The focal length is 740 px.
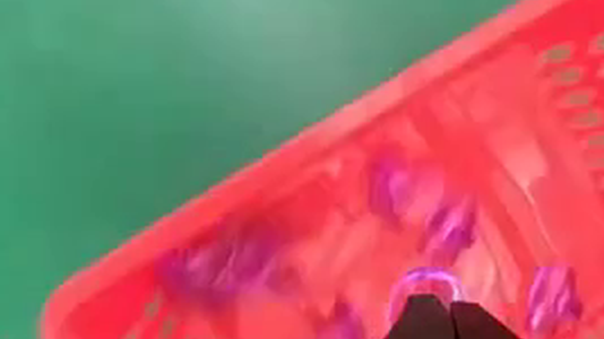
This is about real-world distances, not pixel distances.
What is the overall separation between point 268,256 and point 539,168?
0.271 feet

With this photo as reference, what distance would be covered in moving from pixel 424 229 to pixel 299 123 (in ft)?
0.15

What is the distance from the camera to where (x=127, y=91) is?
197 millimetres

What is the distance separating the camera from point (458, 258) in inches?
8.22

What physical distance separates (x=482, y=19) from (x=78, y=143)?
4.51 inches

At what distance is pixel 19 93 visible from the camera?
195 millimetres

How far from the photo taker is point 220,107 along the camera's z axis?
0.20 metres

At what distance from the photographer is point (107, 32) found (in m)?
0.20

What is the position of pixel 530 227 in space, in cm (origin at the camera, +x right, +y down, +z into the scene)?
(6.7, 1.7, 21.0)

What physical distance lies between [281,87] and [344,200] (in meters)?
0.04

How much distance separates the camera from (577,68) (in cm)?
19.6

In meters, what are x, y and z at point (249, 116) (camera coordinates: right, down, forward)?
(-0.013, -0.014, 0.200)

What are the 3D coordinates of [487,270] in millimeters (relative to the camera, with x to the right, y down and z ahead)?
(55, 30, 209)

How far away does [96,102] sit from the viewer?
0.646 ft

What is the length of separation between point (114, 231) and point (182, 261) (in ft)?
0.06

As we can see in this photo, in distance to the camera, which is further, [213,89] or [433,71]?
[213,89]

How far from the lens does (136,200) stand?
200mm

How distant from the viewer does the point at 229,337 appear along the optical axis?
203mm

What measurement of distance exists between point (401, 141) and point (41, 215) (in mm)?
98
